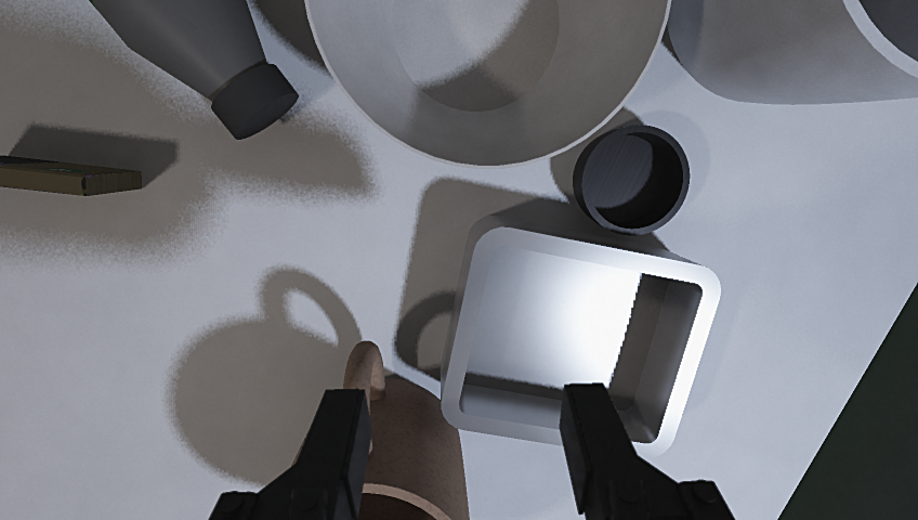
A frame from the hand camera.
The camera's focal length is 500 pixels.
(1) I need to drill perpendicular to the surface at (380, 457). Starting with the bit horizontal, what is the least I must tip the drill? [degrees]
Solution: 0
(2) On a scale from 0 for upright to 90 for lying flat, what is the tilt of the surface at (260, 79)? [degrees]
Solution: 52
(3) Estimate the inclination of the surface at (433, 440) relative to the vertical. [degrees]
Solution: 1
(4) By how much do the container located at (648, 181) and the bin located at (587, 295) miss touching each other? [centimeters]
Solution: 0.4
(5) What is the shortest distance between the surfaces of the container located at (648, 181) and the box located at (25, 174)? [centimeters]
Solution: 19.2
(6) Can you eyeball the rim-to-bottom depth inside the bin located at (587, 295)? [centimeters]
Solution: 2.9
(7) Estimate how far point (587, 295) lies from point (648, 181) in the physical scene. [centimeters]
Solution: 5.9
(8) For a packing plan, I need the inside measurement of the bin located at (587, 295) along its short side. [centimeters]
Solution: 7.5
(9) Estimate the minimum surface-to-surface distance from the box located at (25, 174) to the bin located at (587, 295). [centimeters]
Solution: 14.7
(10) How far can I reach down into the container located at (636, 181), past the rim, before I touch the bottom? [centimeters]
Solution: 1.6
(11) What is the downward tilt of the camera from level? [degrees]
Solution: 77
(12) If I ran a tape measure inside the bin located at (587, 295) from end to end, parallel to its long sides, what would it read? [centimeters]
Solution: 9.0
